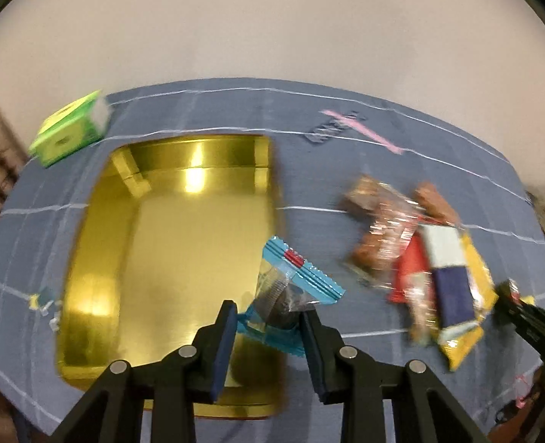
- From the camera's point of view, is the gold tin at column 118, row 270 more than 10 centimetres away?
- yes
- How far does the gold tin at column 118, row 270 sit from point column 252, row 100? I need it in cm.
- about 30.8 centimetres
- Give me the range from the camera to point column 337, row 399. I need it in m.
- about 0.059 metres
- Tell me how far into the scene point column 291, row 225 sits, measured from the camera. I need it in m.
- about 0.229 metres
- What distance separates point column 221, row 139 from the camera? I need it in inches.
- about 8.8 inches
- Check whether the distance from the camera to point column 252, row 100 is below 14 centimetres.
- no
